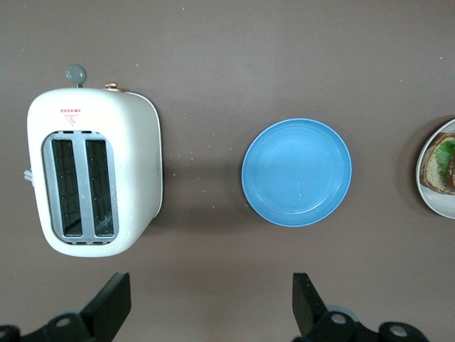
Q1. Where along the depth axis is the bread slice at pixel column 431, row 178, counting from the camera?
A1. 0.506 m

Q2. farther from camera: the blue plate or the toaster?
A2. the blue plate

Q3. how wide the blue plate is?
A3. 0.198 m

Q4. How far off is the blue plate at pixel column 297, row 167 from the bread slice at pixel column 431, row 178?
A4. 0.250 m

